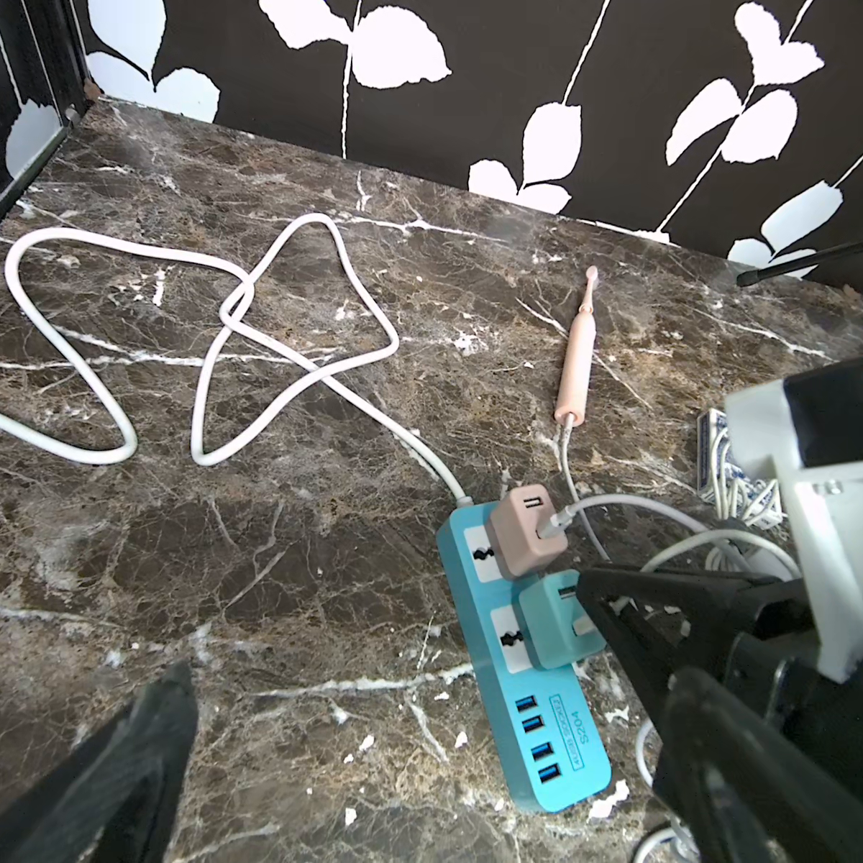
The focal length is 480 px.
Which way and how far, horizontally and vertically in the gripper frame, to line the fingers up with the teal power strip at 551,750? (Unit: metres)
right 0.070 metres, down 0.178 metres
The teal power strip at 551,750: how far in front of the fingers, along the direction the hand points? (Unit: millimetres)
approximately 94 millimetres
